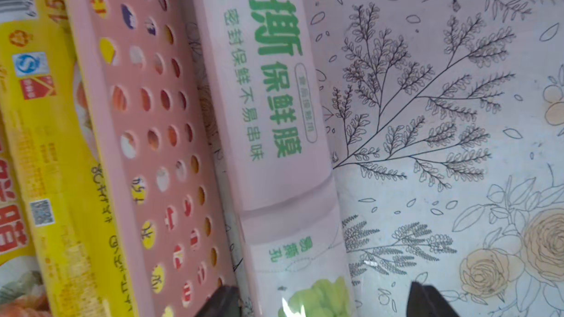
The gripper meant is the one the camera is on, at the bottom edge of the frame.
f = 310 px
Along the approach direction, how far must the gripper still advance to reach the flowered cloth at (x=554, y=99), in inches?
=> 3.5in
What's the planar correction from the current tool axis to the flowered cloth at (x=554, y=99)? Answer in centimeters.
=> 12.0cm right / 3.0cm up
